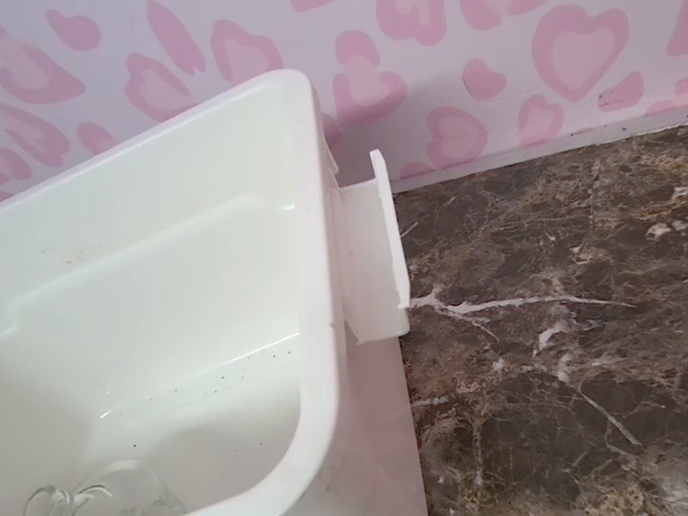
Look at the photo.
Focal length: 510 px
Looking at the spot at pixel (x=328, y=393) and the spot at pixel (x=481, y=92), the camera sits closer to the spot at pixel (x=328, y=393).
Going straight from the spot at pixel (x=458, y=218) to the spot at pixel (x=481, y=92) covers 103 millimeters.
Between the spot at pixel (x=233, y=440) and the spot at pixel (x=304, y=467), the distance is 258 millimeters.
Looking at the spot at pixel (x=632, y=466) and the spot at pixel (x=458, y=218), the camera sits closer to the spot at pixel (x=632, y=466).
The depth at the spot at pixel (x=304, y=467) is 145 millimeters.
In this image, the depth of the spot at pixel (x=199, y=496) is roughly 369 millimeters.
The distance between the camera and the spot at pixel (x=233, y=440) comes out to 384 millimeters.
